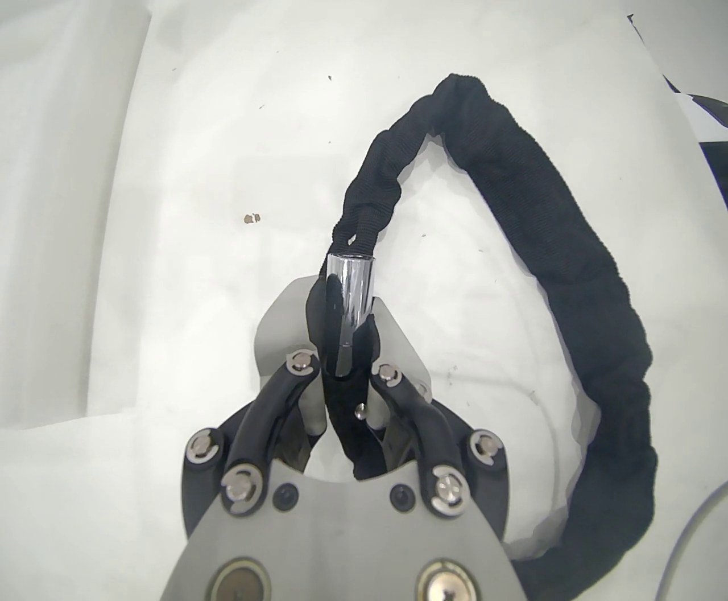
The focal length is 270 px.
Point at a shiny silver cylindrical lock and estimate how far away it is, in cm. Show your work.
Position in the image: (350, 274)
Edges: (347, 375), (350, 253)
Span in pixels = sqrt((350 - 347)^2 + (375 - 253)^2) = 122 px
True span ≈ 4.7 cm
Distance = focal length * true span / span in pixels = 270 * 4.7 / 122 = 10.4 cm
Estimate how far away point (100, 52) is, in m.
0.149
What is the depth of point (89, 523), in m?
0.131
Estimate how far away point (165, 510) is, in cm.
13.1
